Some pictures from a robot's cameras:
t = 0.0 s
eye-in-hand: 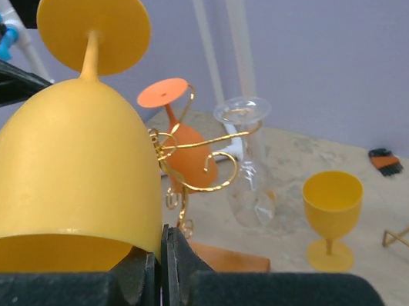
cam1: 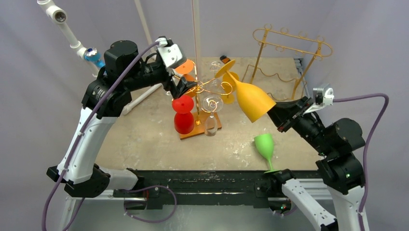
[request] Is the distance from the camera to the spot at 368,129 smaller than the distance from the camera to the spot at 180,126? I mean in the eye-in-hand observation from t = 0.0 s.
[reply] Nope
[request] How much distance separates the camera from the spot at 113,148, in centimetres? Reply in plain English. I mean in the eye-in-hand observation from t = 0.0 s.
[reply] Close to 12 cm.
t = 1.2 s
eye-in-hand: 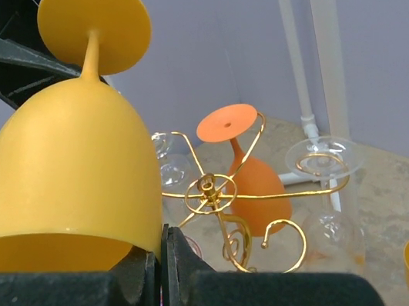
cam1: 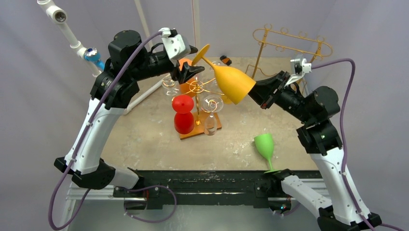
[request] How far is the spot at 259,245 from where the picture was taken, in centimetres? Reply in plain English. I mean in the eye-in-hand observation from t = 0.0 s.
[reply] Close to 65 cm.
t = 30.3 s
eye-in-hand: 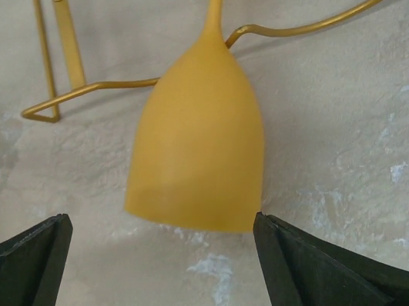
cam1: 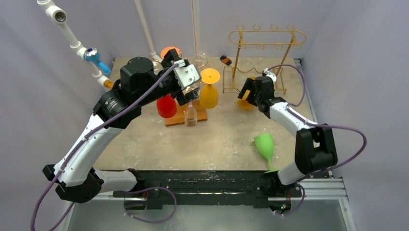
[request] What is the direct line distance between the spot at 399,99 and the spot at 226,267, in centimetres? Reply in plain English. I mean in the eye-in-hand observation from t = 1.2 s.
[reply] Approximately 47 cm.
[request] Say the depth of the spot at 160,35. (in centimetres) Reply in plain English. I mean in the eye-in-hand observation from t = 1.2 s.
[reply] Somewhere near 86 cm.
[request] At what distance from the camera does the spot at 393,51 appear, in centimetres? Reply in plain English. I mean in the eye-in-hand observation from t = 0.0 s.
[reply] Maybe 65 cm.
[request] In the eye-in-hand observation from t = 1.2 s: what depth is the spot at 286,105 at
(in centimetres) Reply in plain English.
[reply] It's roughly 93 cm from the lens.
